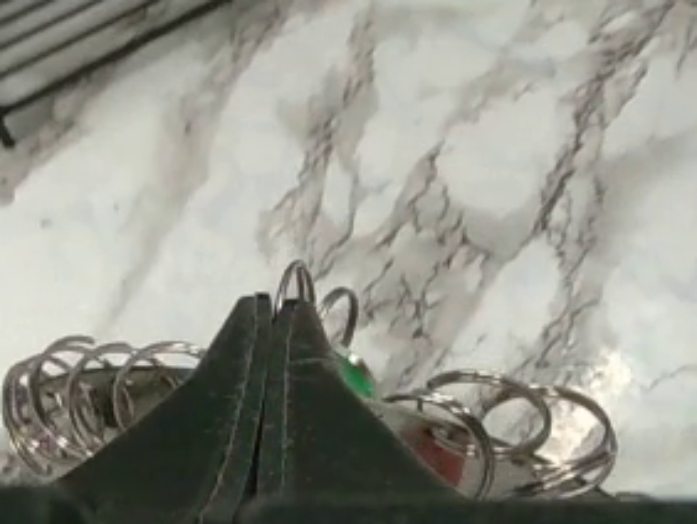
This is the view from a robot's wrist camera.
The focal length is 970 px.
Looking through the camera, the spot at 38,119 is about 40 cm away.
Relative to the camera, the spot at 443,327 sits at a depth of 34 cm.
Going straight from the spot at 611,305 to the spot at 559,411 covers 5 cm.
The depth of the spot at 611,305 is 35 cm.
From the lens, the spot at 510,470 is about 32 cm away.
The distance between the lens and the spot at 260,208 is 37 cm.
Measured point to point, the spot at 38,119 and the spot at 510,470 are 24 cm apart.
